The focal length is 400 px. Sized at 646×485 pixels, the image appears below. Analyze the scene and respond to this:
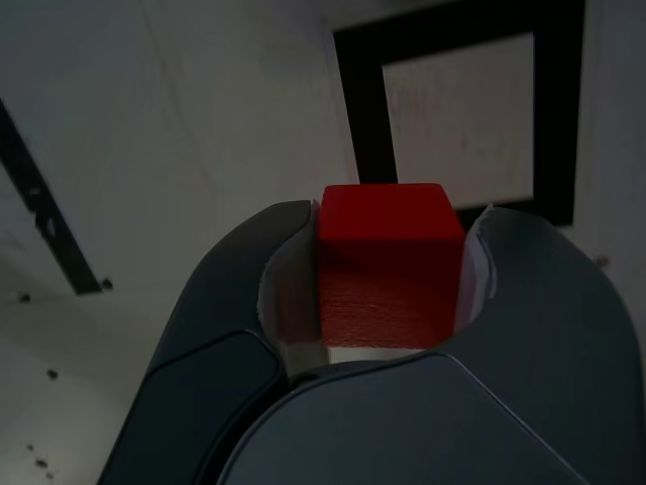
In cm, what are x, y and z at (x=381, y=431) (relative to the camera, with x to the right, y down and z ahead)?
(0.9, 2.7, 5.6)

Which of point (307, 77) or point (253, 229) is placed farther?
point (307, 77)

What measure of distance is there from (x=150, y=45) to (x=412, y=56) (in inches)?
4.58

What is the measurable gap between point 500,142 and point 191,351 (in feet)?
0.53

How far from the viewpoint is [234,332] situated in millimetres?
77

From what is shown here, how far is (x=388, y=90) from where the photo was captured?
172mm

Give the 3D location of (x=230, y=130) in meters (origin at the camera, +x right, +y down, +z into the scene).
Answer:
(-0.043, -0.054, 0.189)

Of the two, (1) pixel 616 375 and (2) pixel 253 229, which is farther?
(2) pixel 253 229

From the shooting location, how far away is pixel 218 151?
0.19 meters

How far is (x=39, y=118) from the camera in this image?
0.654ft

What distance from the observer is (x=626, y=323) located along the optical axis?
0.07m

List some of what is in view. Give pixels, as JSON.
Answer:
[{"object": "solid red matte cube", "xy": [389, 269]}]

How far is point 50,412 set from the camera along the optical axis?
0.30m

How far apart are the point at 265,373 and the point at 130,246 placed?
18.8 centimetres

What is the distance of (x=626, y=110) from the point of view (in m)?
0.16

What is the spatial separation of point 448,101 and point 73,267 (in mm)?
231

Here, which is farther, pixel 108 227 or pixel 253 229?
pixel 108 227

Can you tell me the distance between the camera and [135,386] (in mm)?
279
